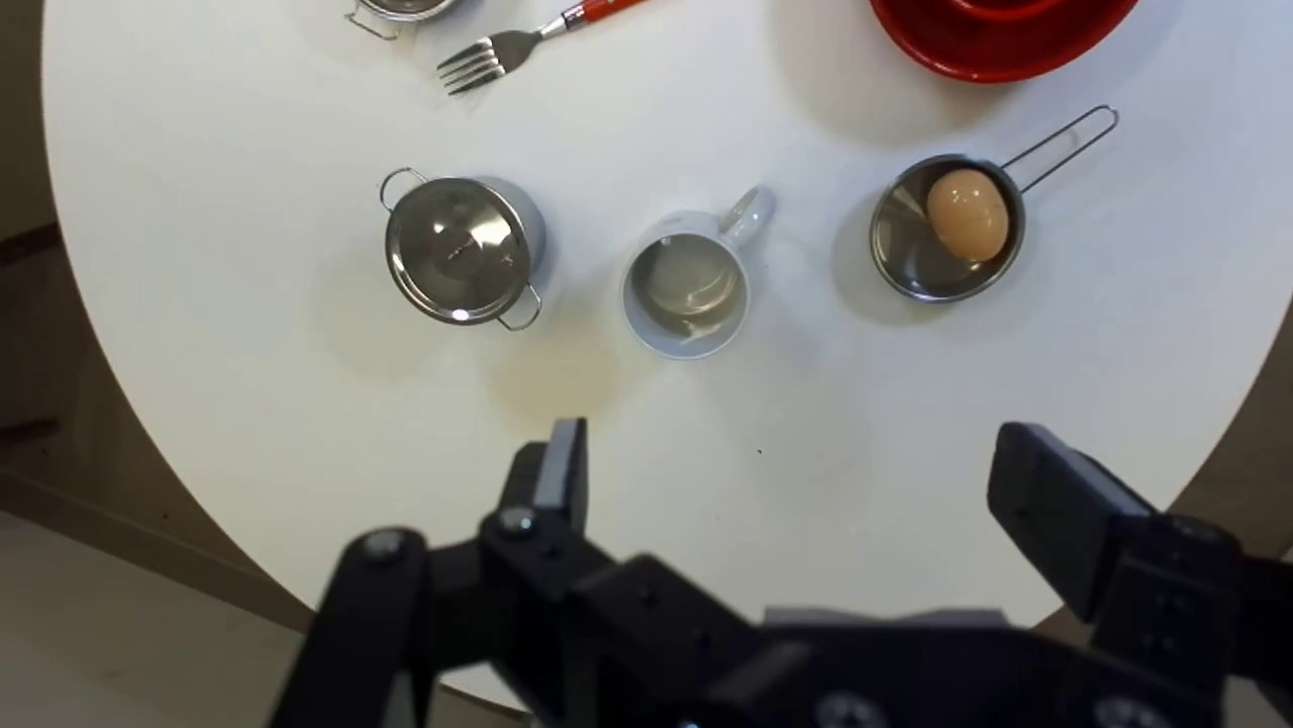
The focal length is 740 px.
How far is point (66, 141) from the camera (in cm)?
59.2
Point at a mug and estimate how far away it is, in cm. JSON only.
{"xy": [684, 291], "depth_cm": 54.5}
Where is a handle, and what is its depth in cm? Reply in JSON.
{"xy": [1115, 117], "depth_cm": 47.5}
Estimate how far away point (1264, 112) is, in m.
0.466
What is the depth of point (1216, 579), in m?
0.104
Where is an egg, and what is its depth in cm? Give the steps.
Location: (967, 210)
Edges: (948, 174), (990, 258)
Span in the image = √((990 − 948)² + (258 − 174)²) = 94 px
Real span ≈ 6.0 cm
Distance from the camera = focal length × real span / span in the image = 740 × 6.0 / 94 = 47.2 cm
